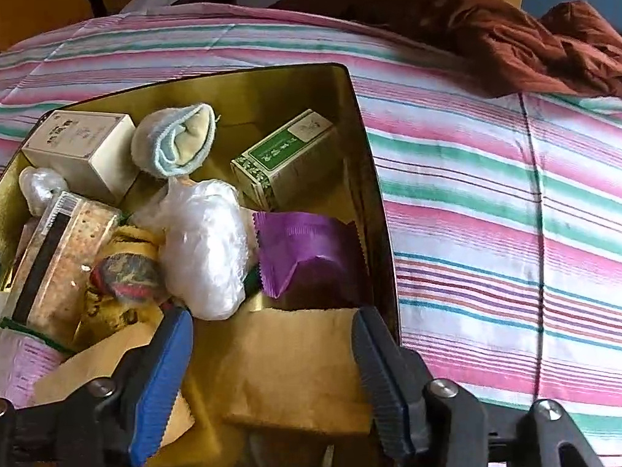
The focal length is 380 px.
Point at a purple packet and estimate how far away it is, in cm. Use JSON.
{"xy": [311, 260], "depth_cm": 18.1}
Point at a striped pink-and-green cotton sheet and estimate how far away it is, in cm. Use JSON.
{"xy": [584, 249], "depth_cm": 19.8}
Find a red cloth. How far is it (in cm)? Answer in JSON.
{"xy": [567, 51], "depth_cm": 28.8}
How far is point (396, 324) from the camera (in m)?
0.140
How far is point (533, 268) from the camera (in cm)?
19.7
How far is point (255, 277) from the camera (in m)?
0.188
